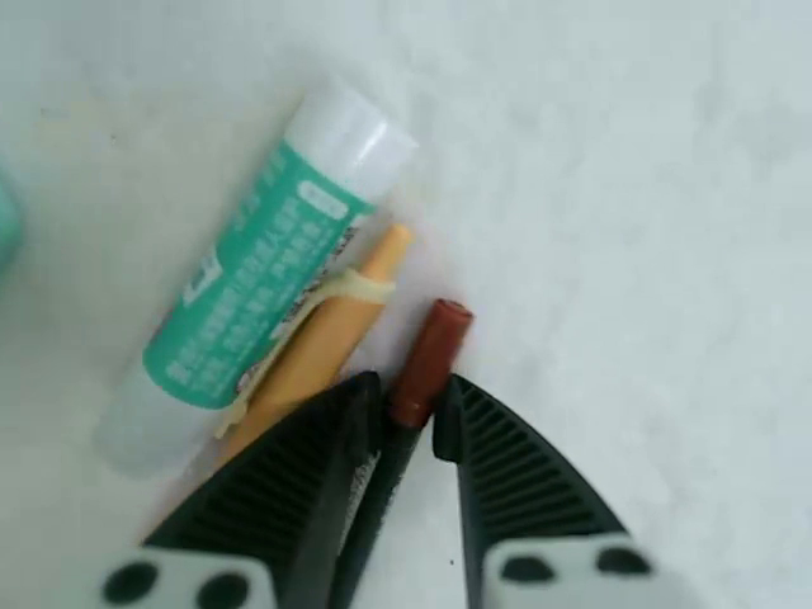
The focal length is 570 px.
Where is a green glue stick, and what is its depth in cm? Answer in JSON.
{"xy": [267, 279], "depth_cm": 9.9}
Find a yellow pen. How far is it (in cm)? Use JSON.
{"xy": [330, 343], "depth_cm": 11.6}
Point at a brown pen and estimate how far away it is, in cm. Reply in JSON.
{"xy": [425, 355], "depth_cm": 12.7}
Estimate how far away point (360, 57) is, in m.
0.108
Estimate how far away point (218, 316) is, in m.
0.100
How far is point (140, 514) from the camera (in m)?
0.145
